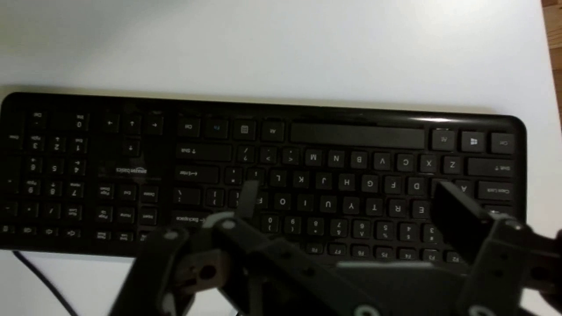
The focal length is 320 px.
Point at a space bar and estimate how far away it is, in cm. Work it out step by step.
Position in the image: (330, 134)
Edge pixels: (291, 132), (424, 139)
Span in pixels = √((424 − 291)² + (139 − 132)²) = 133 px
True span ≈ 11.0 cm
Depth = focal length × true span ÷ span in pixels = 320 × 11.0 ÷ 133 = 26.5 cm
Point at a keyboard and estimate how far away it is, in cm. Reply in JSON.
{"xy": [124, 166], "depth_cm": 27.6}
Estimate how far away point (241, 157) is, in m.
0.272
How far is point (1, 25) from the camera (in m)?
0.297
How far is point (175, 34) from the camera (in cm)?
29.0
